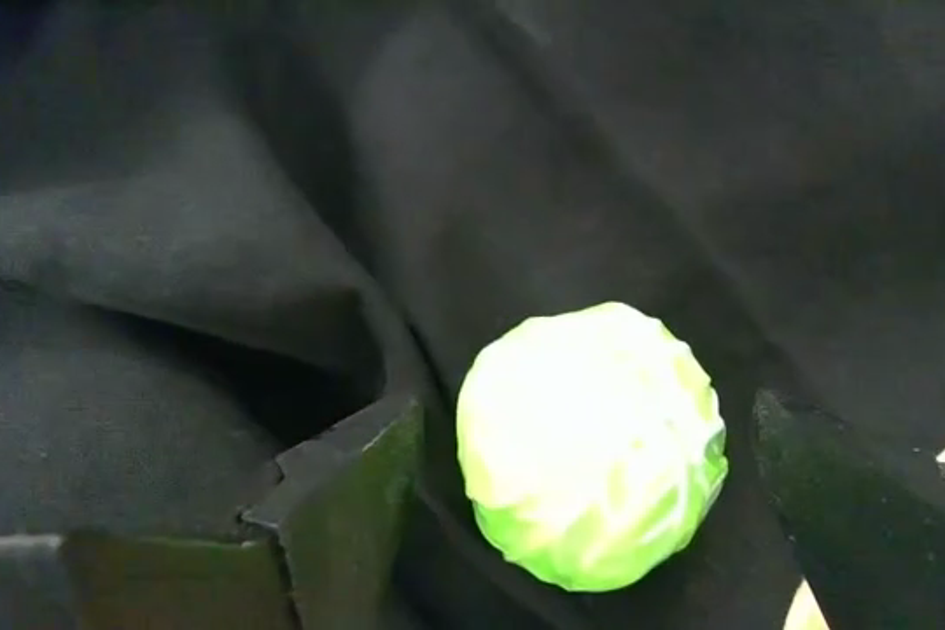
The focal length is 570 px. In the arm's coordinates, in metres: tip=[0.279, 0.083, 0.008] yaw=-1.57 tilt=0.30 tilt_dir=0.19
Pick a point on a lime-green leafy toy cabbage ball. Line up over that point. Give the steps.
Lime-green leafy toy cabbage ball: at (592, 431)
Spot straight below the gripper: (600, 418)
Error right in the picture ≈ -0.002 m
Error up in the picture ≈ 0.003 m
Picture right, in the arm's axes = (cos(yaw), sin(yaw)) = (cos(-1.57), sin(-1.57)) = (0.001, -1.000)
Picture up, in the arm's axes = (-sin(yaw), cos(yaw)) = (1.000, 0.001)
Move = error right * picture right + error up * picture up = -0.002 * (0.001, -1.000) + 0.003 * (1.000, 0.001) = (0.003, 0.002) m
Goal = tip + move = (0.279, 0.083) + (0.003, 0.002) = (0.282, 0.085) m
Length of the move = sqrt(0.003^2 + 0.002^2) = 0.004 m
Lined up to begin with (within 0.02 m)? 0.004 < 0.02, so yes
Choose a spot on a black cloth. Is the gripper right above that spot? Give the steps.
Black cloth: at (728, 165)
Spot straight below the gripper: (600, 418)
Error right in the picture ≈ 0.026 m
Error up in the picture ≈ 0.050 m
Picture right, in the arm's axes = (cos(yaw), sin(yaw)) = (cos(-1.57), sin(-1.57)) = (0.001, -1.000)
Picture up, in the arm's axes = (-sin(yaw), cos(yaw)) = (1.000, 0.001)
Move = error right * picture right + error up * picture up = 0.026 * (0.001, -1.000) + 0.050 * (1.000, 0.001) = (0.050, -0.026) m
Goal = tip + move = (0.279, 0.083) + (0.050, -0.026) = (0.329, 0.057) m
Length of the move = sqrt(0.050^2 + (-0.026)^2) = 0.056 m
Lined up (within 0.02 m)? 0.056 >= 0.02, so no
